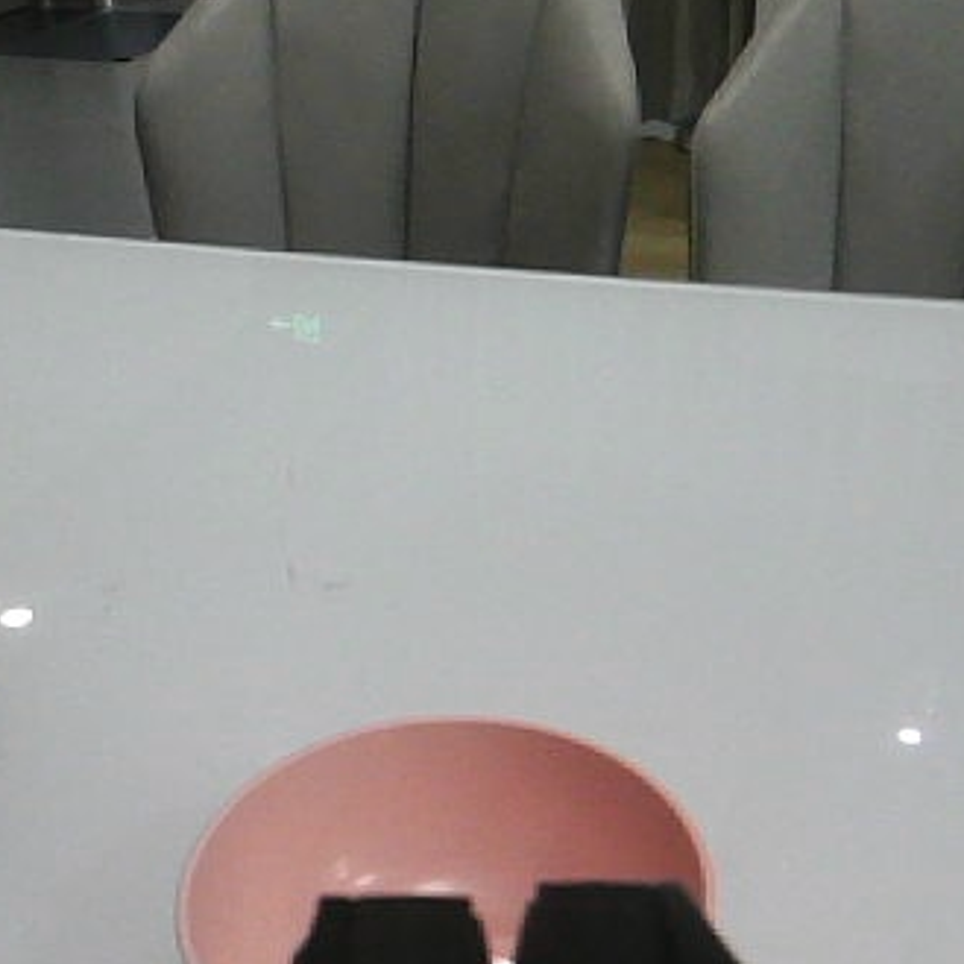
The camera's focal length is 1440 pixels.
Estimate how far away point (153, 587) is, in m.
0.603
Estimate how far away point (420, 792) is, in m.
0.421
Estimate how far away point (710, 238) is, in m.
1.206
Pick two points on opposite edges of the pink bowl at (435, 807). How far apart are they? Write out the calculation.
True span ~ 13.3 cm
Edge pixels: (180, 915), (675, 805)
Apparent span = sqrt((675 - 180)**2 + (915 - 805)**2) = 507 px
